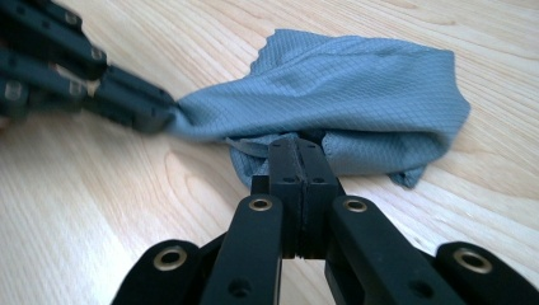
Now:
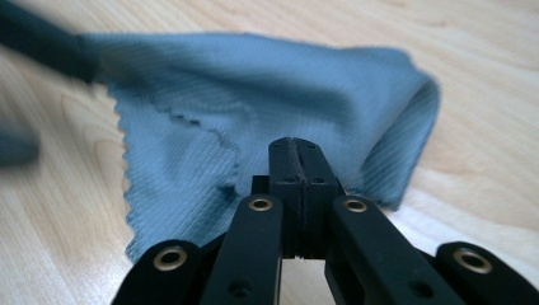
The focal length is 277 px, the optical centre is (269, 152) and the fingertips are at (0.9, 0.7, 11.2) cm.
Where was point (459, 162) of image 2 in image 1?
[469, 141]
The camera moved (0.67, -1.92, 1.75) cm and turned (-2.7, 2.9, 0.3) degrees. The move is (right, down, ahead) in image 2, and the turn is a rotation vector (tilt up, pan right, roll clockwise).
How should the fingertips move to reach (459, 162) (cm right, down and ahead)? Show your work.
Same point in image 1: (469, 141)
Lens distortion: small
Corrected for the turn = (469, 141) rotated by (2.7, -2.9, -0.3) degrees = (449, 128)
Parallax in y = 128 - 162 = -34 px
Pixels from centre = 128 - 152 = -24 px
Depth = (focal length × move down - pixels from centre × move ahead) / parallax = (277 × (-1.92) - (-24) × 1.75) / (-34) = (-531.84 - (-42)) / (-34) = -489.84 / (-34) = 14.4 cm
Right of the camera = (x - centre x) × depth / focal length = (459 - 269) × 14.4 / 277 = 9.9 cm
Down from the camera = (y - centre y) × depth / focal length = (162 - 152) × 14.4 / 277 = 0.5 cm
From the fingertips = (right, down, depth) - fingertips = (9.9, 0.5, 14.4) - (0.9, 0.7, 11.2) = (9.0, -0.2, 3.2) cm
Between the fingers? no
